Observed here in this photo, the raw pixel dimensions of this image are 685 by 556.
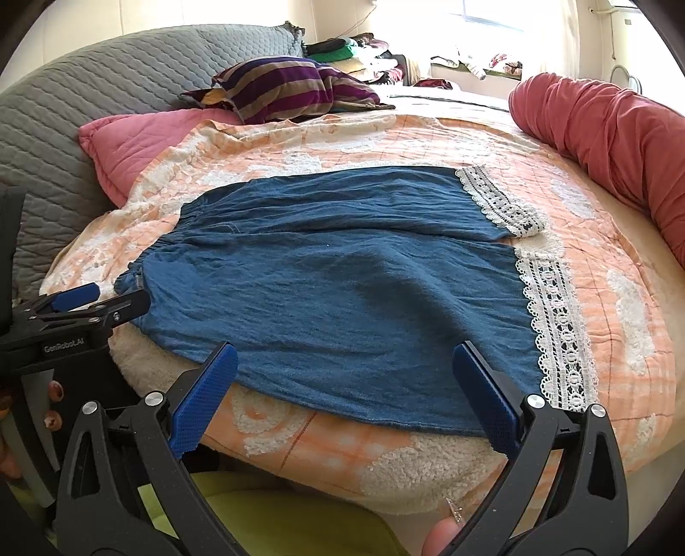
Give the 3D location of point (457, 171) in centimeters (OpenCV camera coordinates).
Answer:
(20.4, -18.0, 41.1)

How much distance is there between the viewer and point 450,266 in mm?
235

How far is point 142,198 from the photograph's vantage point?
0.450 metres

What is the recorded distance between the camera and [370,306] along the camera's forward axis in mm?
209

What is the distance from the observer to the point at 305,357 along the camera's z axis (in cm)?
18.3

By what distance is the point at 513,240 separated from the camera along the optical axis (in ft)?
0.892

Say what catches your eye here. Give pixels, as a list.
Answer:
- grey quilted headboard (85, 94)

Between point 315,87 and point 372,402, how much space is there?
902 mm

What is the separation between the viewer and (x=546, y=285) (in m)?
0.203

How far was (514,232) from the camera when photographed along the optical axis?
0.887 feet

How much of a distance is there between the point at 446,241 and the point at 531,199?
23.3 centimetres

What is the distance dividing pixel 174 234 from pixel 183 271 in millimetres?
101

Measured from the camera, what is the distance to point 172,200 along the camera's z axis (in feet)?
1.476

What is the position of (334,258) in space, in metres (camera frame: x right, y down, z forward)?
(-0.007, -0.014, 0.250)

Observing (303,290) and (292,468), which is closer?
(292,468)

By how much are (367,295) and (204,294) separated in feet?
0.525

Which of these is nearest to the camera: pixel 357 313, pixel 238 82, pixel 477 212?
pixel 357 313

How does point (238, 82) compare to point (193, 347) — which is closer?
point (193, 347)
